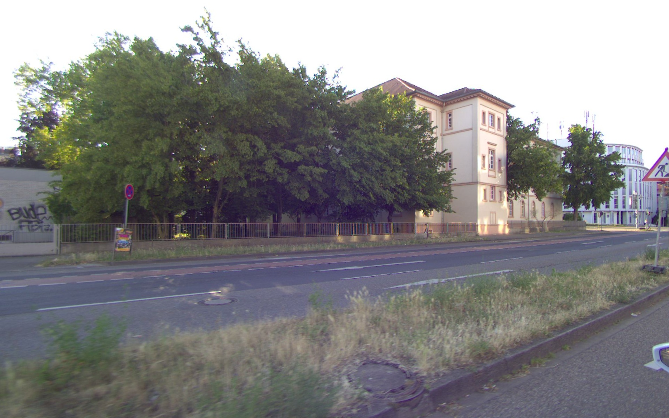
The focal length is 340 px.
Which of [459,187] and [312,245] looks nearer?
[312,245]

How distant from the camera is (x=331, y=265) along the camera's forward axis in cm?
1069

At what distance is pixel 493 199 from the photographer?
34.0 m

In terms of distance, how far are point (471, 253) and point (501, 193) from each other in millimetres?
23547

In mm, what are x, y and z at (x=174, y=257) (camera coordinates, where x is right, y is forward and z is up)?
(-6544, 13811, -1776)

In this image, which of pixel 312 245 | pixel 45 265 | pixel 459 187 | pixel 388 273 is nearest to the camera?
pixel 388 273

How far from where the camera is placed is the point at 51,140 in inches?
1530

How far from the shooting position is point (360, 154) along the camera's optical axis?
728 inches

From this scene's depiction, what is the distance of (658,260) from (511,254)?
448 centimetres

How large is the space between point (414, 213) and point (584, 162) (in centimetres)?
3531

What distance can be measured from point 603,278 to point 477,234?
20499 mm

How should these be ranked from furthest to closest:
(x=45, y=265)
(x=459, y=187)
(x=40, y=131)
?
(x=40, y=131) → (x=459, y=187) → (x=45, y=265)

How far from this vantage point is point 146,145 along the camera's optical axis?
52.4 ft

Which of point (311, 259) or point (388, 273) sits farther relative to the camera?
point (311, 259)

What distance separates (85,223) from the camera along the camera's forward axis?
17515mm

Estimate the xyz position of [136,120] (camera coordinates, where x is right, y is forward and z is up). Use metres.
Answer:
(-10.24, 17.47, 4.48)

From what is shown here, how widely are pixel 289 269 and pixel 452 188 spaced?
2703 cm

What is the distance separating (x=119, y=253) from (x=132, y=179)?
298cm

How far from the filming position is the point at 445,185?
28176mm

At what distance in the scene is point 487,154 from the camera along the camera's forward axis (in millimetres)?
33745

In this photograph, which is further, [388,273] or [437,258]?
[437,258]

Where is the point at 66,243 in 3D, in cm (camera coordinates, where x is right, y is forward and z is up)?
(-1204, 1527, -136)

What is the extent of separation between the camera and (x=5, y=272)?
10774mm
